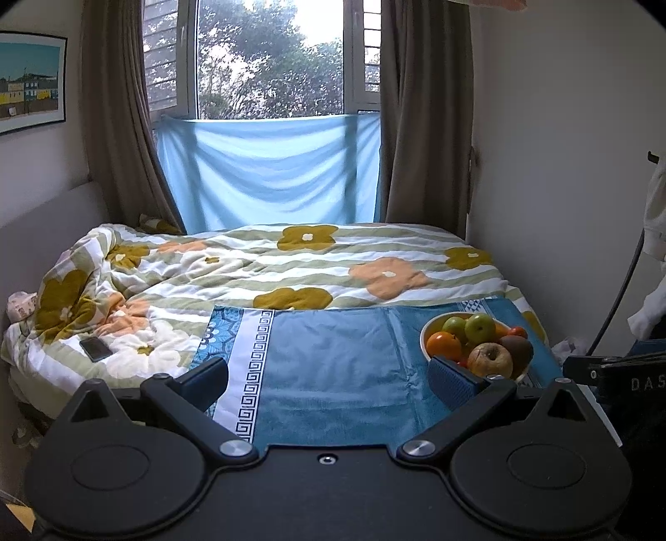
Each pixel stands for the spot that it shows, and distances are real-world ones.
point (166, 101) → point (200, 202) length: 0.69 metres
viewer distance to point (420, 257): 1.27 metres
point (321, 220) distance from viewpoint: 1.86 metres
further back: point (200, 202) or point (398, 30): point (200, 202)
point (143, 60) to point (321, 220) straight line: 1.50 metres
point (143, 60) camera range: 1.15 metres
